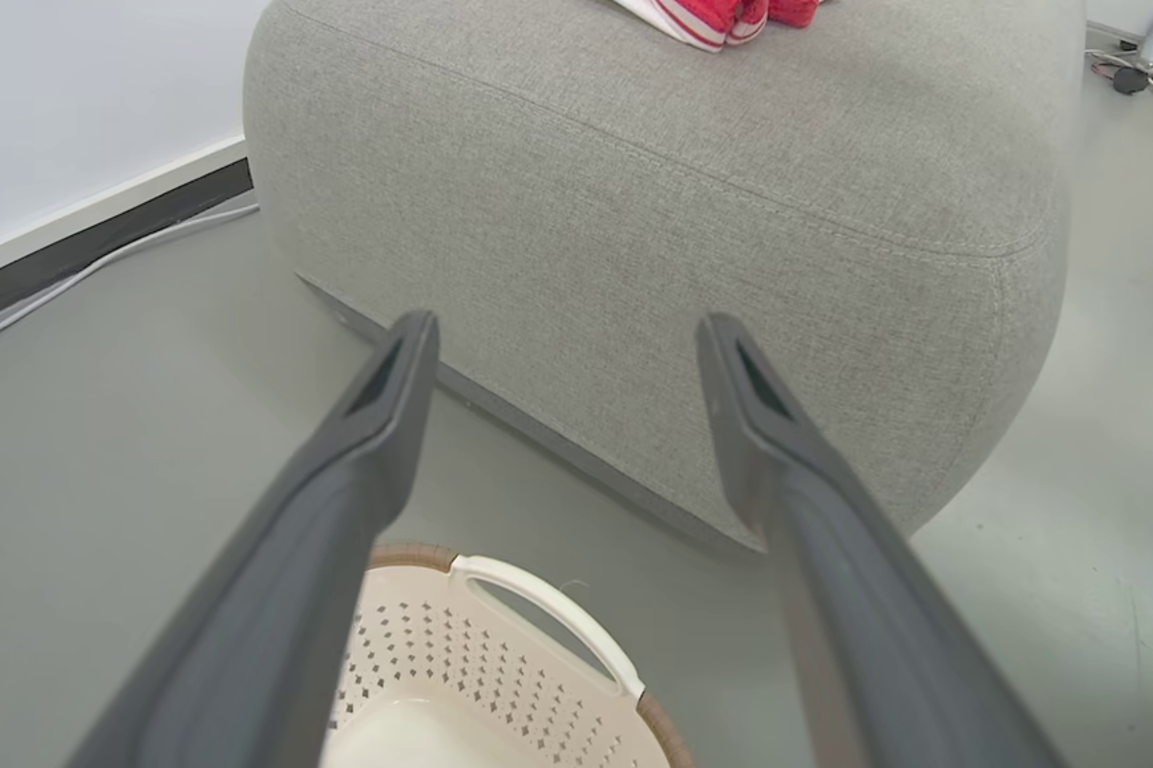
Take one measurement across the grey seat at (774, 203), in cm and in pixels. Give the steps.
Real size ~ 51.2 cm
Edge pixels: (280, 245), (1061, 179)
Size in pixels = sqrt((1061 - 280)**2 + (245 - 179)**2) = 784 px
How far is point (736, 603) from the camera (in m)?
0.478
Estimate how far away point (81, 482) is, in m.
0.494
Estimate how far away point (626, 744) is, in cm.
31.5
